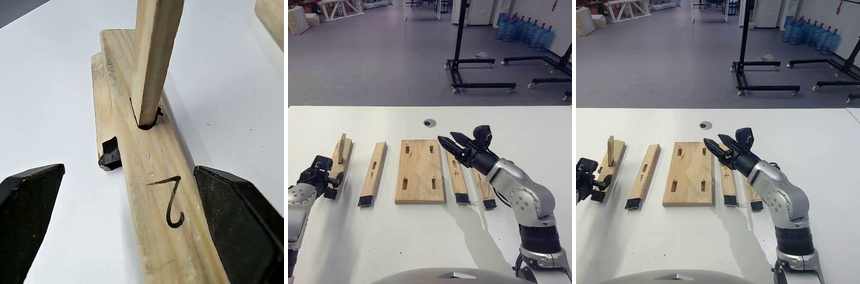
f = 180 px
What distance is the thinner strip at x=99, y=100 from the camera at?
0.163 m

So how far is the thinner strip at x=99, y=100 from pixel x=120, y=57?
0.046 m

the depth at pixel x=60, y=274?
0.114 m

